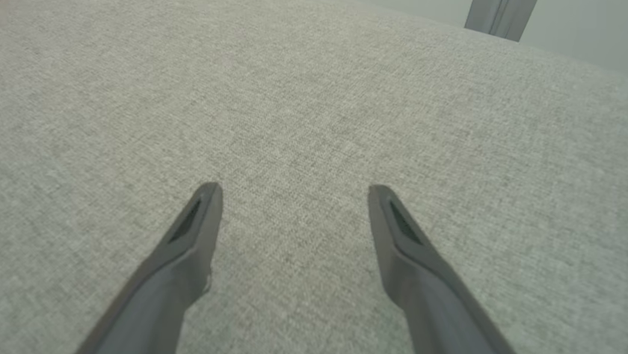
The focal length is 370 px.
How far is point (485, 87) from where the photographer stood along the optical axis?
0.185 metres

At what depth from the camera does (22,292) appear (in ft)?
0.334

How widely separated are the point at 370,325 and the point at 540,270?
0.178 ft

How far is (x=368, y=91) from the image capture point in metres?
0.176

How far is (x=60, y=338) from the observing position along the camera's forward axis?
94 mm

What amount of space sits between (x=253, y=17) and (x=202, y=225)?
0.628 feet

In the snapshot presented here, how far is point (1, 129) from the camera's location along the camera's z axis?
0.492 feet

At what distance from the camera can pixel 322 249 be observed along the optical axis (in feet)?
0.377

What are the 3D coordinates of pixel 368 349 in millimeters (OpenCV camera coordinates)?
(14, 43, 96)

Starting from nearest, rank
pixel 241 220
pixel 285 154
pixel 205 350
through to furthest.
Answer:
pixel 205 350 → pixel 241 220 → pixel 285 154

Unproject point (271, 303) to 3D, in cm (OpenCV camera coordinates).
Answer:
(-1.2, 3.5, 10.3)

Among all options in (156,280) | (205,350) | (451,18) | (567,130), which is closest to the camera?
(156,280)

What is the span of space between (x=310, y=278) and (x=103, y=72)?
0.157m

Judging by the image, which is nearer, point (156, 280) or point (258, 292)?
point (156, 280)

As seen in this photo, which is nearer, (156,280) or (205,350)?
(156,280)

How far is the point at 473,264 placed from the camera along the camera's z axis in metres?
0.114

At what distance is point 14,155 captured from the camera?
14.0 cm

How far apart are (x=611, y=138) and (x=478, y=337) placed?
0.469 ft

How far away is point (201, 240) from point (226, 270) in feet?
0.086

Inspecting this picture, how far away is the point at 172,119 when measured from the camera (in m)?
0.157

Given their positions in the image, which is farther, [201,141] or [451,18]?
[451,18]

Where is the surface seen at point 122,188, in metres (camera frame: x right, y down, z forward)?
(-0.069, 0.004, 0.128)

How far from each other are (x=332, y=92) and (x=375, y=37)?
2.83 inches
